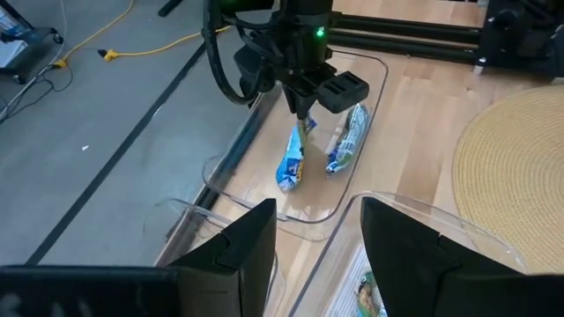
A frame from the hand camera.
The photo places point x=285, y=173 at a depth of 40 centimetres.
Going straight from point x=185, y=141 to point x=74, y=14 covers 220 centimetres.
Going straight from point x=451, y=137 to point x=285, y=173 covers 25 centimetres.
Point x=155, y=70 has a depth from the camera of 204 centimetres.
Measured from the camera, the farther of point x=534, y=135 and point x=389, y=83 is point x=389, y=83.
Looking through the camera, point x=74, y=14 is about 270 centimetres away.
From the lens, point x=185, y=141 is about 166 centimetres away.
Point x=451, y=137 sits 42 centimetres from the camera.
